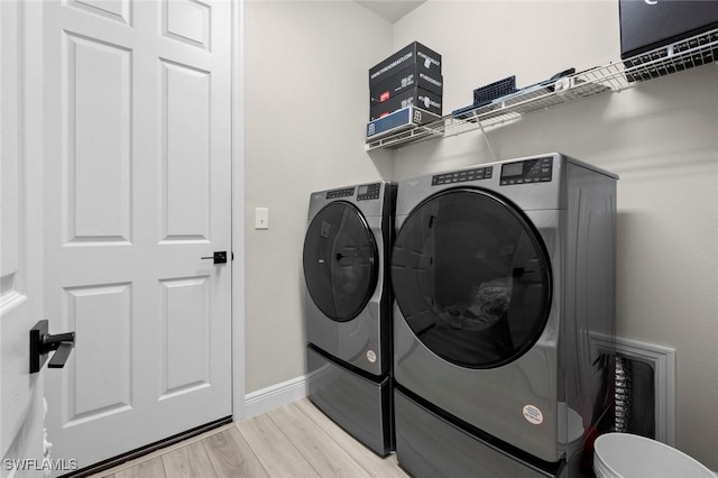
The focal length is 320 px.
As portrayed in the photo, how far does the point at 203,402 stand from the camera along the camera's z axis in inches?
65.6

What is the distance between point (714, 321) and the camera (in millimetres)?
1213

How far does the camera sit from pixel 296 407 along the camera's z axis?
1.90 metres

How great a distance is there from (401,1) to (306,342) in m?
2.44

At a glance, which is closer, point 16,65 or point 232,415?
point 16,65

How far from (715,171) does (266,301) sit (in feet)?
6.91

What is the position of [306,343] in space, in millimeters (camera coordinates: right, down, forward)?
(-329, 661, 2020)

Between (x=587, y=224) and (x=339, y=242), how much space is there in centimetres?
106

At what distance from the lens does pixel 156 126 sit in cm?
153

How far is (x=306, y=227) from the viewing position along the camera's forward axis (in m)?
2.03

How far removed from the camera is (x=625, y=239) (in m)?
1.42

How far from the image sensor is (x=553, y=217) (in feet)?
3.01

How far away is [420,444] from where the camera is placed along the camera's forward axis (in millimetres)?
1290

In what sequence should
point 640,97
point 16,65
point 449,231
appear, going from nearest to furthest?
1. point 16,65
2. point 449,231
3. point 640,97

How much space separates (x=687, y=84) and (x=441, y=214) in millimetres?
1121

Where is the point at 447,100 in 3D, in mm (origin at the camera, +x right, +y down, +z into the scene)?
(588, -925, 2139)

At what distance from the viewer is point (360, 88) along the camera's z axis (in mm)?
2332

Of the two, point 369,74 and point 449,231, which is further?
point 369,74

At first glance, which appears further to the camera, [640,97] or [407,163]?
[407,163]

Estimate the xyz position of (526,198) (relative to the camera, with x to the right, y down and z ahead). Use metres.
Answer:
(0.51, -0.12, 0.97)

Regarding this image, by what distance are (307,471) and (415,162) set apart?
6.43 feet

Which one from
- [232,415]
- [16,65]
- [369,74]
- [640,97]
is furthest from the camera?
[369,74]

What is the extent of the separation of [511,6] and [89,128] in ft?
7.24
